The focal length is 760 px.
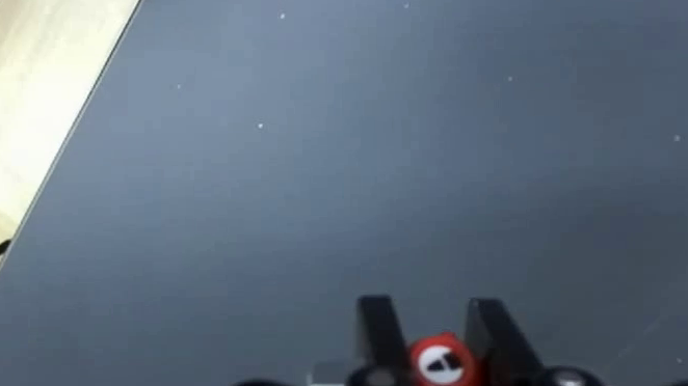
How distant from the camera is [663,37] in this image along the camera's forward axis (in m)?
0.292

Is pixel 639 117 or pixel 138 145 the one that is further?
pixel 138 145

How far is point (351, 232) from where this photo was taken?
32.7cm

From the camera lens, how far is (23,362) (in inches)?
14.54

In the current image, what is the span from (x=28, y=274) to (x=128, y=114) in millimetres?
97

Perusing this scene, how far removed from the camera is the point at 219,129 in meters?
0.324

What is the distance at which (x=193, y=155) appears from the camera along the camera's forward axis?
329mm

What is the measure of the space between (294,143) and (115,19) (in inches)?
36.65

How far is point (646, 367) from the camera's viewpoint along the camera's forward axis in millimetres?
323

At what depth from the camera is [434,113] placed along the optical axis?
309 millimetres

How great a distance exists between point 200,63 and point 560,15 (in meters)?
0.142

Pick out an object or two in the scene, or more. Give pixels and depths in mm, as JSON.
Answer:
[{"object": "marker", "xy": [446, 382], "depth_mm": 151}]

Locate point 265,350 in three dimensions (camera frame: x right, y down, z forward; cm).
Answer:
(-3.7, 7.3, 34.7)

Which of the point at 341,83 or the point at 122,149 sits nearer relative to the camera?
the point at 341,83

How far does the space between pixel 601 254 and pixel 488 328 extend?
0.178 meters

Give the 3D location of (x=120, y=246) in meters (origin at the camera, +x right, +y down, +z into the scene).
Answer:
(-0.103, 0.025, 0.345)

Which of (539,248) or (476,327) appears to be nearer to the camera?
(476,327)

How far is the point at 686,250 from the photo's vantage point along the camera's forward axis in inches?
12.16
